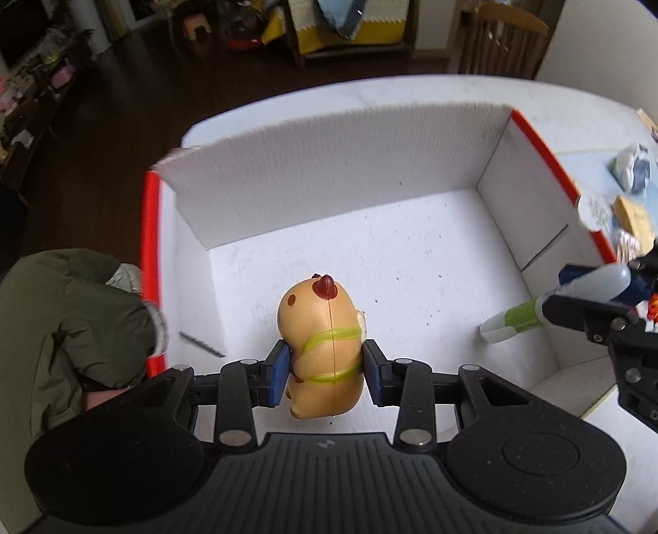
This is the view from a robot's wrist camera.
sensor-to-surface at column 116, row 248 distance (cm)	114.5
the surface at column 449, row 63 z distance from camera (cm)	163.4
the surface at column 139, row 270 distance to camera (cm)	53.0
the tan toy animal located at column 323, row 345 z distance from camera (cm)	13.7
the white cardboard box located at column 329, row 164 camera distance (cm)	21.7
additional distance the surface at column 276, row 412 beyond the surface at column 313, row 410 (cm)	7.1
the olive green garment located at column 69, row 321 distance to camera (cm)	31.1
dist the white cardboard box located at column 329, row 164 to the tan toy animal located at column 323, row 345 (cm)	13.9
